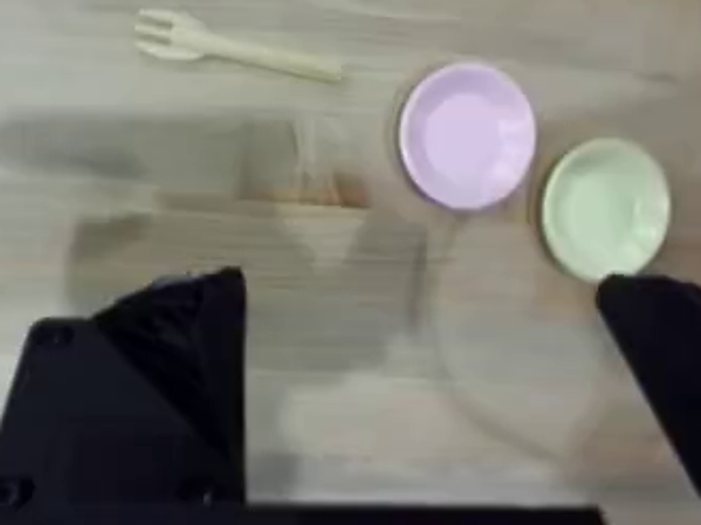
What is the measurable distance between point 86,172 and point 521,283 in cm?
25.2

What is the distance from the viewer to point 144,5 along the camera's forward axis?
38.9cm

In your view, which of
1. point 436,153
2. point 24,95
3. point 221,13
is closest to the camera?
point 24,95

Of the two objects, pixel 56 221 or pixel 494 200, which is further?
pixel 494 200

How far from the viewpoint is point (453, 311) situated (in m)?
0.454

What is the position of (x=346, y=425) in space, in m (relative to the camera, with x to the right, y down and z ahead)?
(-0.003, 0.090, 0.440)

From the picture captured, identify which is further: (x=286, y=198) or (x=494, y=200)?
(x=494, y=200)

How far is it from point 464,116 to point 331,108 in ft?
0.245

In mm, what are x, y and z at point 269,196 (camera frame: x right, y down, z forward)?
(-44, -36, 416)

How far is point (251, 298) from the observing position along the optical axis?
0.417 m

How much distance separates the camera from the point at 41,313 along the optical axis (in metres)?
0.384

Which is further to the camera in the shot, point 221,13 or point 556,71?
point 556,71

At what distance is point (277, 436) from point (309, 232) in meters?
0.113

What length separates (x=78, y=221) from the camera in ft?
1.268

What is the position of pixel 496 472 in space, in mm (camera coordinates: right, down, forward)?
(82, 121, 470)

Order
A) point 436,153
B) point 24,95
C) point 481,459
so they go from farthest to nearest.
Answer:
point 481,459 → point 436,153 → point 24,95

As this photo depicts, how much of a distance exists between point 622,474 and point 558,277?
0.417 feet

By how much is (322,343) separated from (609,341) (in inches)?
6.90

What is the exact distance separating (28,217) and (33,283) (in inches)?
1.34

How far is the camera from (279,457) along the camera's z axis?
16.89 inches

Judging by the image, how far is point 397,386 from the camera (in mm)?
447

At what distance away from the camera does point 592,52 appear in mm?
468

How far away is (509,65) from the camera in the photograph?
45.3cm
